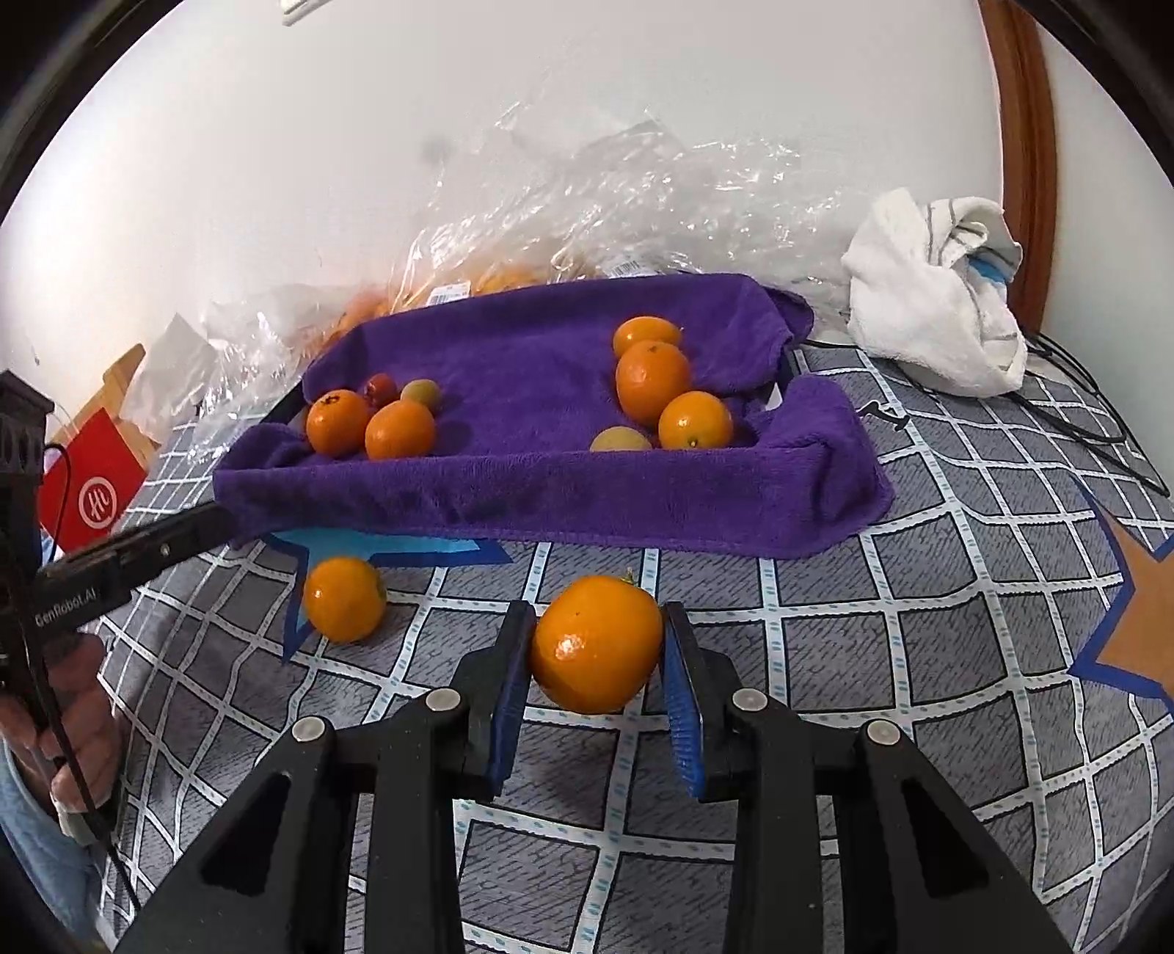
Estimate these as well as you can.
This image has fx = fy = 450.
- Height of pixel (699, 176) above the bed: 112 mm
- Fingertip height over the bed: 16 mm
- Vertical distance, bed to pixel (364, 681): 0 mm
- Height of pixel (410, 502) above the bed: 22 mm
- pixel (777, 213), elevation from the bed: 77 mm
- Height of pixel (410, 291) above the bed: 49 mm
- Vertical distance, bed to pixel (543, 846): 0 mm
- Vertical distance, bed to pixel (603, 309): 25 mm
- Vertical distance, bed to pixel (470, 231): 91 mm
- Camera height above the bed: 129 mm
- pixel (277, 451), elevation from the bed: 23 mm
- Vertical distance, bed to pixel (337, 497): 25 mm
